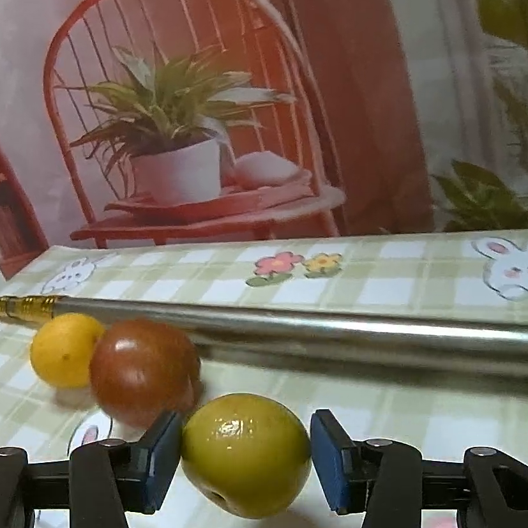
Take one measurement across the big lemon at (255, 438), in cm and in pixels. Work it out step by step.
Physical size: about 3.8 cm
Endpoints: (211, 499), (281, 405)
Size in pixels = sqrt((281 - 211)^2 + (499 - 405)^2) = 117 px
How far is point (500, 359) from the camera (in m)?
0.21
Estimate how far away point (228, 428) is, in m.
0.14
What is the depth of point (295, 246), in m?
0.42
